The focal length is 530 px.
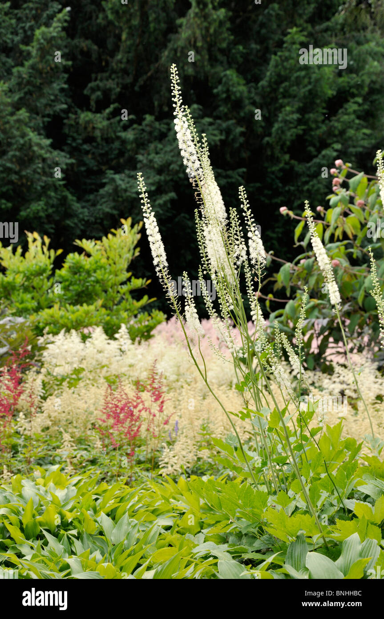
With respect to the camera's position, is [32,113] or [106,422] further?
[32,113]

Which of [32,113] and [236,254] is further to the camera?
[32,113]

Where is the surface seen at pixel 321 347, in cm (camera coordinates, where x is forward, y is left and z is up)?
(498, -122, -36)

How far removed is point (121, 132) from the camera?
13.7 m

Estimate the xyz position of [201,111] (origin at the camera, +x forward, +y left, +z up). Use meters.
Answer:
(13.91, -0.26, 5.22)

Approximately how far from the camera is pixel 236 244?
2092 millimetres

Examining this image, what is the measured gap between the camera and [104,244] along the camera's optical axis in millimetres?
6758

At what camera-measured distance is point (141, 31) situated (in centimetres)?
1376

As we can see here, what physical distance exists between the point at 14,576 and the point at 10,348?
2627mm

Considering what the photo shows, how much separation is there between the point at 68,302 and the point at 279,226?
9.38 m

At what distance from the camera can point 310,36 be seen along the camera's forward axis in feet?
48.0

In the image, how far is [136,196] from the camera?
12898 mm

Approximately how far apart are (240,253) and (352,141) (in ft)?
42.9

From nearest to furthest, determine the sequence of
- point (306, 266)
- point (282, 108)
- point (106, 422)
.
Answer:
1. point (106, 422)
2. point (306, 266)
3. point (282, 108)

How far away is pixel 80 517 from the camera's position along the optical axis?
88.7 inches

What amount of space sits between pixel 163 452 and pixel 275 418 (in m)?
1.21

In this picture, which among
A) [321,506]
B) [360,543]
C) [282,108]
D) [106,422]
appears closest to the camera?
[360,543]

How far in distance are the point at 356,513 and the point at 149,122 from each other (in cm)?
1292

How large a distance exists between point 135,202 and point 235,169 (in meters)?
3.34

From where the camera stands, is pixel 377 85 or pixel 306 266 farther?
pixel 377 85

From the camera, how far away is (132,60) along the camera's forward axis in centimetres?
1420

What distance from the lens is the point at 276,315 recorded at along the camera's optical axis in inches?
215

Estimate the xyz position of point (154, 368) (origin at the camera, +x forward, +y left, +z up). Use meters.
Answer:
(3.87, 0.28, -0.44)
